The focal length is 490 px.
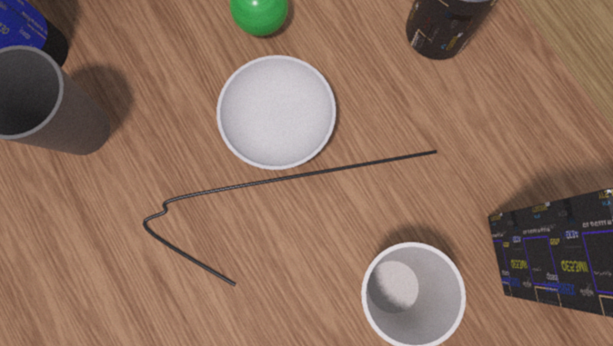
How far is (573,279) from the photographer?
320 millimetres

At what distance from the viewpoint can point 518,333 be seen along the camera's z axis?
0.442m

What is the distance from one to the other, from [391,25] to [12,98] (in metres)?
0.358

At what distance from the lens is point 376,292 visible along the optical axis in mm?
447

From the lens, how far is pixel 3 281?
0.460 meters

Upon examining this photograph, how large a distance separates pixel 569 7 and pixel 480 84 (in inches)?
44.44

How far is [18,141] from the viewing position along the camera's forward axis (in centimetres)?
37.7

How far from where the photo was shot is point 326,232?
1.513ft

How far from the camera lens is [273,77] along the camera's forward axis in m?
0.478

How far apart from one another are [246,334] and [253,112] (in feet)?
0.687

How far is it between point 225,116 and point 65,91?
138 mm

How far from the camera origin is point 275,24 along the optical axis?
0.462 metres

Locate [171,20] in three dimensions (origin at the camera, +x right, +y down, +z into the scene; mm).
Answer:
(-140, -158, 501)

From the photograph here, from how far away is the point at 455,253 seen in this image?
1.493 ft

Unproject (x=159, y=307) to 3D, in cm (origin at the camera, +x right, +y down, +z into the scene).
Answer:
(-13.5, 12.3, 45.3)

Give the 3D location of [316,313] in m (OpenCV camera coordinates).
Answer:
(0.009, 0.129, 0.449)
